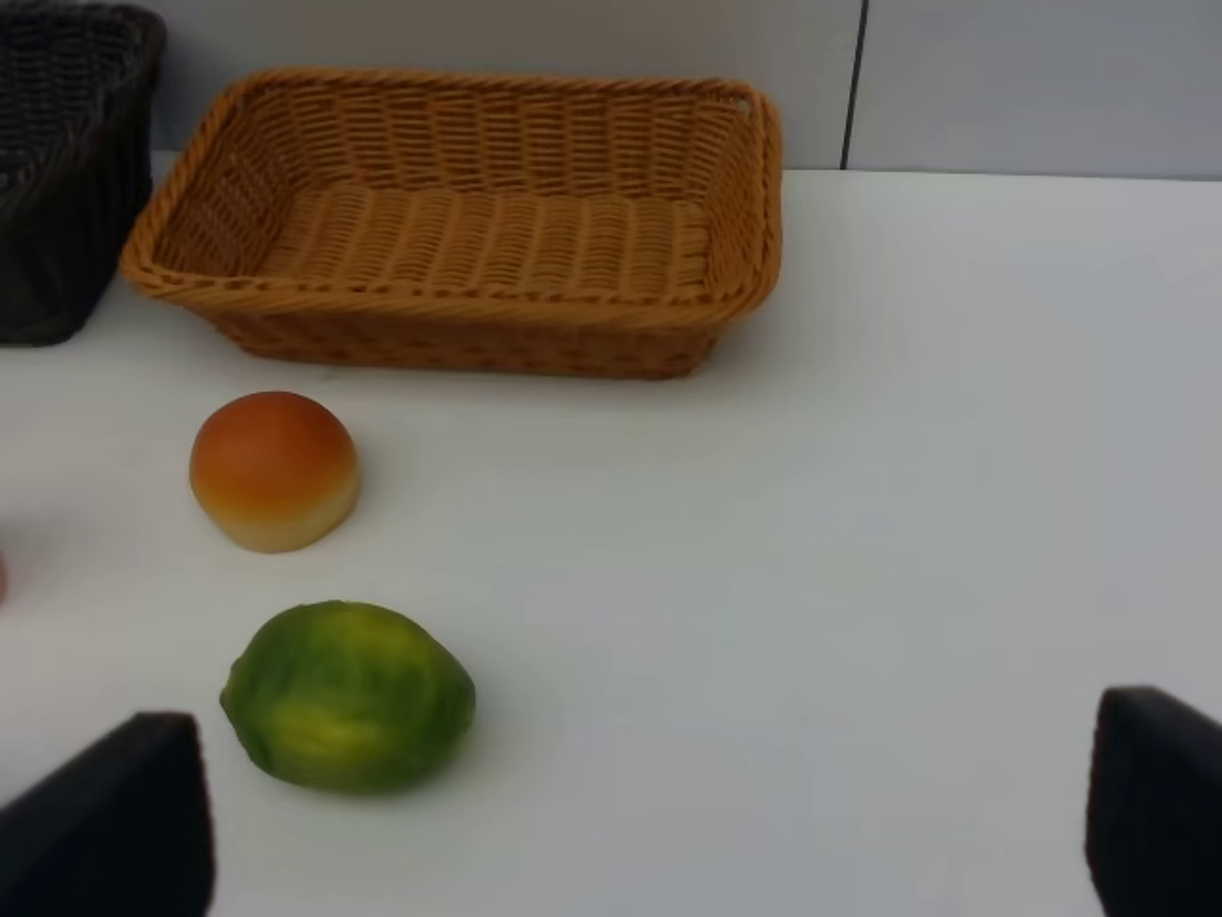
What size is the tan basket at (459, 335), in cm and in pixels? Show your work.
Real span ≈ 29.1 cm
Edges: (143, 212), (781, 233)
Span in pixels = √((781 - 143)² + (233 - 212)²) = 638 px
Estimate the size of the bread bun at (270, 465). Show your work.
Real span ≈ 6.8 cm
Edges: (215, 410), (333, 528)
Span in pixels = √((333 - 215)² + (528 - 410)²) = 167 px
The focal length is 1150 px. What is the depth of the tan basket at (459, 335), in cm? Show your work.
Distance from the camera = focal length × real span / span in pixels = 1150 × 29.1 / 638 = 52.5 cm
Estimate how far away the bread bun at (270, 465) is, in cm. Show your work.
Distance from the camera = focal length × real span / span in pixels = 1150 × 6.8 / 167 = 46.8 cm
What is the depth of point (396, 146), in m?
0.641
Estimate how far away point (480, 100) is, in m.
0.623
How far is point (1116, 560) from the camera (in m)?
0.471
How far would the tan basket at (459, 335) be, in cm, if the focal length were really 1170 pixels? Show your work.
Distance from the camera = focal length × real span / span in pixels = 1170 × 29.1 / 638 = 53.4 cm
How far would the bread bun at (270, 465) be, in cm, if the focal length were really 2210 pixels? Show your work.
Distance from the camera = focal length × real span / span in pixels = 2210 × 6.8 / 167 = 90.0 cm
